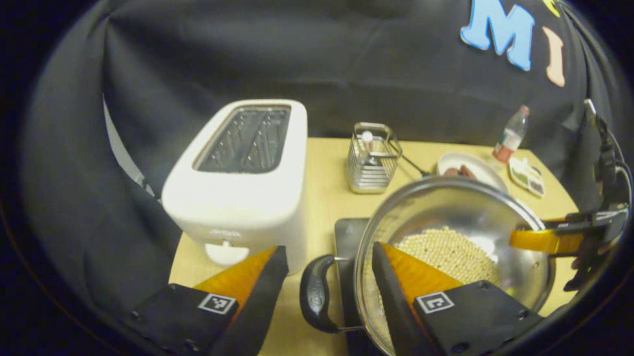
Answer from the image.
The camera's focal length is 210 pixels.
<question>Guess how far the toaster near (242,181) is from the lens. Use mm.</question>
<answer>Looks like 163 millimetres.</answer>
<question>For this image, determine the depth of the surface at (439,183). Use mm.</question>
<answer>217 millimetres from the camera.</answer>
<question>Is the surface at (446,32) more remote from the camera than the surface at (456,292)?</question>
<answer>yes</answer>
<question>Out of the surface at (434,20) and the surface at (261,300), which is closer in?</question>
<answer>The surface at (261,300) is closer.</answer>
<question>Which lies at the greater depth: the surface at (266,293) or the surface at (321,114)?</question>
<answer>the surface at (321,114)</answer>
